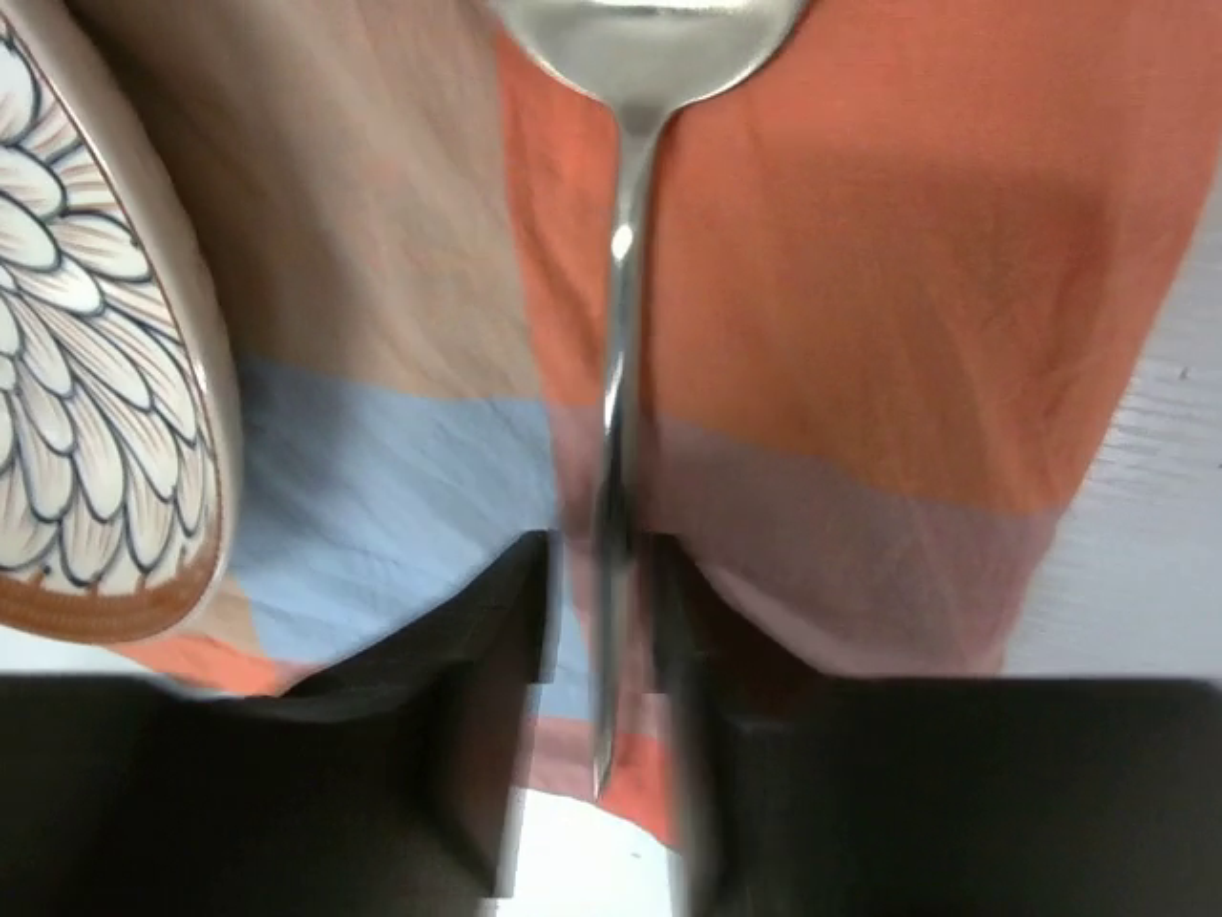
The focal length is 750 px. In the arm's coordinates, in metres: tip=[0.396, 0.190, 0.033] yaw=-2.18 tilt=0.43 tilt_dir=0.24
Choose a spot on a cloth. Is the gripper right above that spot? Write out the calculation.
Cloth: pixel (923, 230)
Spot straight below the gripper: (605, 537)
Offset right in the image ≈ 0.047 m
Offset up in the image ≈ 0.067 m
Image right, in the arm's axes = (cos(yaw), sin(yaw)) = (cos(-2.18), sin(-2.18)) = (-0.572, -0.820)
Image up, in the arm's axes = (-sin(yaw), cos(yaw)) = (0.820, -0.572)
Move = offset right × image right + offset up × image up = 0.047 × (-0.572, -0.820) + 0.067 × (0.820, -0.572) = (0.028, -0.077) m
Goal = tip + move = (0.396, 0.190) + (0.028, -0.077) = (0.424, 0.113) m
Distance to move = √(0.028² + (-0.077)²) = 0.082 m
Lined up (within 0.02 m)? 0.082 ≥ 0.02, so no
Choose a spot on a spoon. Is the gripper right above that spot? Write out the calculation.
Spoon: pixel (646, 58)
Spot straight below the gripper: (605, 537)
Offset right in the image ≈ 0.008 m
Offset up in the image ≈ 0.087 m
Image right, in the arm's axes = (cos(yaw), sin(yaw)) = (cos(-2.18), sin(-2.18)) = (-0.572, -0.820)
Image up, in the arm's axes = (-sin(yaw), cos(yaw)) = (0.820, -0.572)
Move = offset right × image right + offset up × image up = 0.008 × (-0.572, -0.820) + 0.087 × (0.820, -0.572) = (0.067, -0.056) m
Goal = tip + move = (0.396, 0.190) + (0.067, -0.056) = (0.463, 0.134) m
Distance to move = √(0.067² + (-0.056)²) = 0.087 m
Lined up (within 0.02 m)? 0.087 ≥ 0.02, so no
